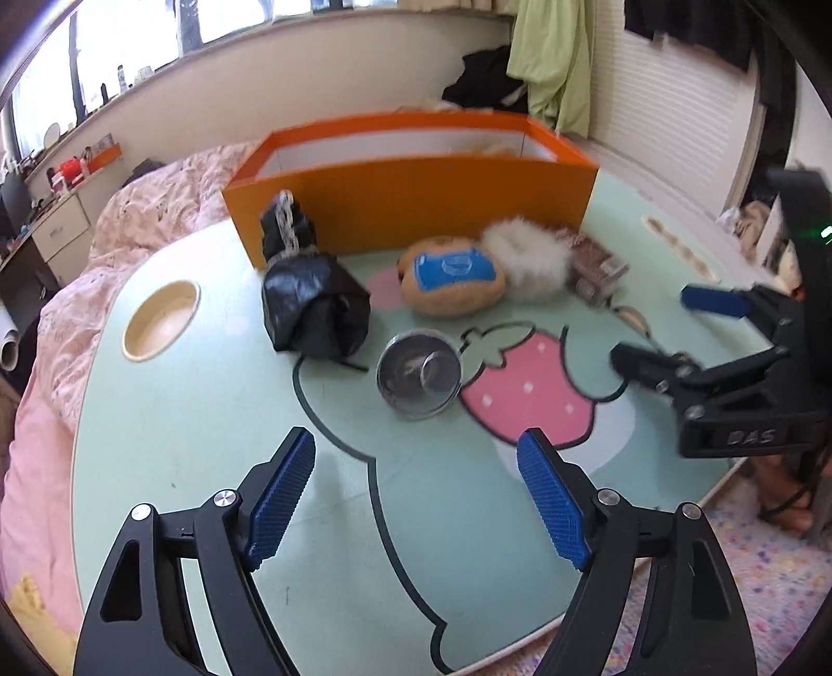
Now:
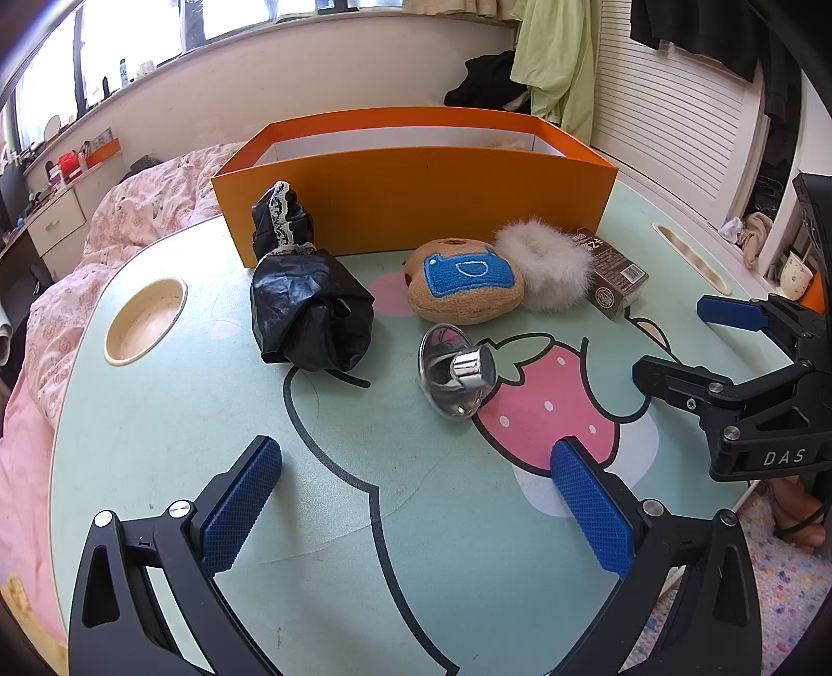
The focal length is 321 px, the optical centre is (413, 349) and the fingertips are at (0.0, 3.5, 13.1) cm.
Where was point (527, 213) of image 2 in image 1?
[512, 212]
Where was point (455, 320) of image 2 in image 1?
[443, 312]
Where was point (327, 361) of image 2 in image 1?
[331, 350]
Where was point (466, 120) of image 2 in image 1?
[457, 124]
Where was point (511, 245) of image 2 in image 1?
[495, 243]
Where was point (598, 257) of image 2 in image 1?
[579, 252]
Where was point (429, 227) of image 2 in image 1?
[420, 227]
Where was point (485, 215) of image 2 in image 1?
[474, 213]
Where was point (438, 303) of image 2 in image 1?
[426, 297]
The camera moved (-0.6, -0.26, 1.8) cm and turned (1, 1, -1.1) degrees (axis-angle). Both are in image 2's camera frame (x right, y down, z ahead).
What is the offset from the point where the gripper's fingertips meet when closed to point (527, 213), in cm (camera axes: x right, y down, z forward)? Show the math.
In image 1: (512, 212)
Lens distortion: too large to triangulate
Depth by eye ≈ 17.3 cm
Right of the camera ≈ 6.9 cm
Down from the camera ≈ -8.2 cm
Offset = (right, down, depth) − fingertips = (6.9, -8.2, 17.3) − (0.0, 3.5, 13.1) = (6.9, -11.7, 4.2) cm
Would closing now pinch that exact spot? no
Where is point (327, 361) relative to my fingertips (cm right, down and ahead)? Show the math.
In image 1: (331, 350)
Lens distortion: small
With the camera's turn undone = (331, 350) rotated by (-1, -1, 1.1) degrees = (325, 354)
Parallax in y = 354 − 361 = -7 px, too small to triangulate
Depth by eye ≈ 11.1 cm
Right of the camera = (x − centre x) × depth / focal length = (327 − 413) × 11.1 / 321 = -3.0 cm
Down from the camera = (y − centre y) × depth / focal length = (361 − 349) × 11.1 / 321 = 0.4 cm
Offset = (right, down, depth) − fingertips = (-3.0, 0.4, 11.1) − (0.0, 3.5, 13.1) = (-3.0, -3.1, -2.0) cm
Would closing now pinch that exact spot? no
